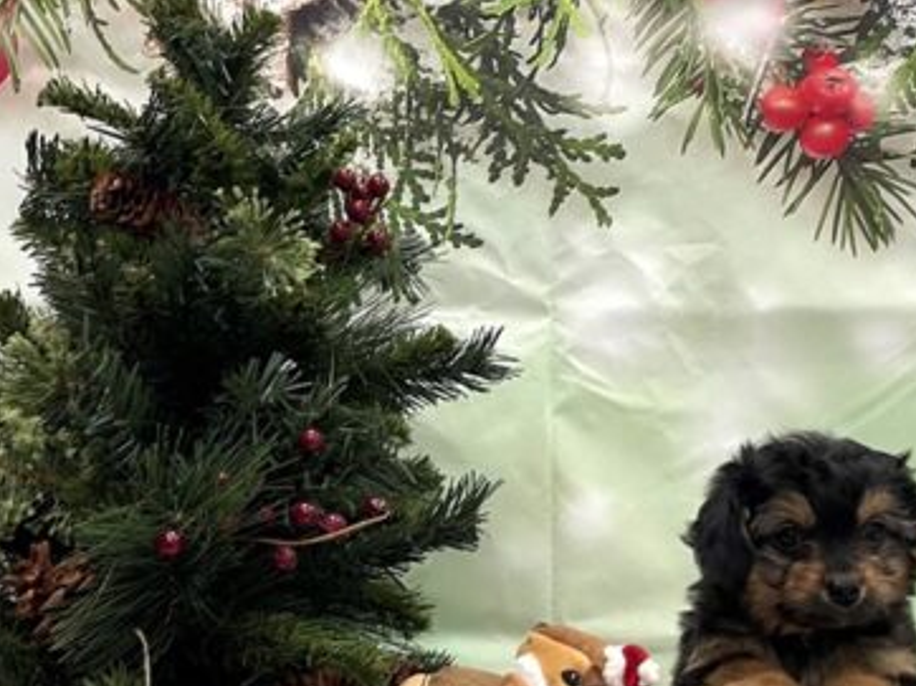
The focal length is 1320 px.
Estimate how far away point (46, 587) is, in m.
0.52
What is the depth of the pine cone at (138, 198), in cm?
53.8
